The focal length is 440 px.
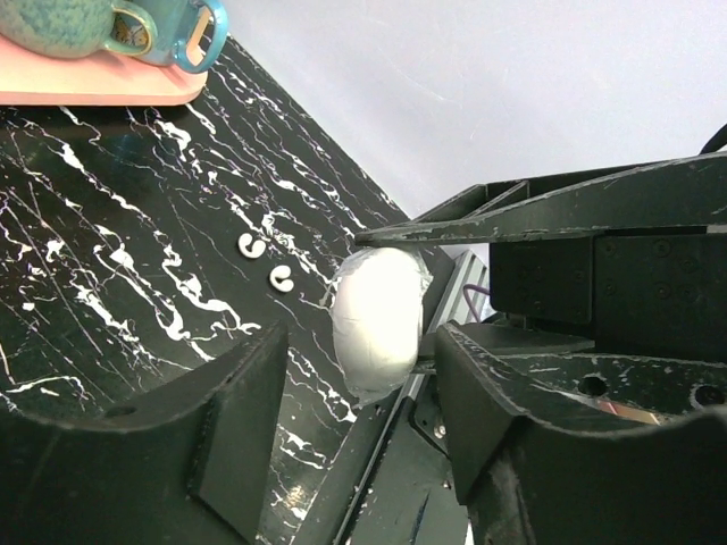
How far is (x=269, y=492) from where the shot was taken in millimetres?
344

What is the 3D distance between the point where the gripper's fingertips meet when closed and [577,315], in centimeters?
8.9

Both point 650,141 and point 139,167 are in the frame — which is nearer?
point 139,167

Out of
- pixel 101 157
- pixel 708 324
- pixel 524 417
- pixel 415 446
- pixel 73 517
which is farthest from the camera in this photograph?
pixel 415 446

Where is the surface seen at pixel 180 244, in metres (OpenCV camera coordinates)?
(-0.174, -0.030, 0.416)

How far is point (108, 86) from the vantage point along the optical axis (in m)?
0.427

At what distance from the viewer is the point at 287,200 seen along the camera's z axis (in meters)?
0.553

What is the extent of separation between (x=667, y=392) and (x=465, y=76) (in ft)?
2.013

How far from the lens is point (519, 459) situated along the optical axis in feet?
0.223

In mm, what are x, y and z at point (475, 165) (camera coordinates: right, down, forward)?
(178, -181, 716)

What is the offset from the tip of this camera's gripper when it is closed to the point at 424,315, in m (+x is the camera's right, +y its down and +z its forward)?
(0.083, 0.033, 0.461)

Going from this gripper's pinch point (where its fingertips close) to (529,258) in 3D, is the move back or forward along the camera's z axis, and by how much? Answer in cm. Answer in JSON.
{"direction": "forward", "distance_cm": 4.1}

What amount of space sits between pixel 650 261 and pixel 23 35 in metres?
0.486

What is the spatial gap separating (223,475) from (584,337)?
0.467 ft

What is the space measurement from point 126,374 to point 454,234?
0.924 ft

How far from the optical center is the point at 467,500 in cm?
9.9

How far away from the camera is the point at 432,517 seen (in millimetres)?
424

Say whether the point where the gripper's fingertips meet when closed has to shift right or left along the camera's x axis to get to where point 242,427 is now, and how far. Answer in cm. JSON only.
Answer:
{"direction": "left", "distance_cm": 2.4}

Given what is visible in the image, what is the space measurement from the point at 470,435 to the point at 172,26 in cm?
50.6

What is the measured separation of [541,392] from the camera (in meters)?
0.088

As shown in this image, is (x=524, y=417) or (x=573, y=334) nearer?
(x=524, y=417)

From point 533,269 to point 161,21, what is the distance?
0.450 metres

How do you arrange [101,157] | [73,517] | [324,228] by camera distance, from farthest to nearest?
[324,228]
[101,157]
[73,517]

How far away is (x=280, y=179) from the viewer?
56.6 centimetres

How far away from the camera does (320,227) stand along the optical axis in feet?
1.857

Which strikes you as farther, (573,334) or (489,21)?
(489,21)

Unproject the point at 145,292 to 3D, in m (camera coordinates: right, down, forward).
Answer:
(-0.183, 0.013, 0.368)
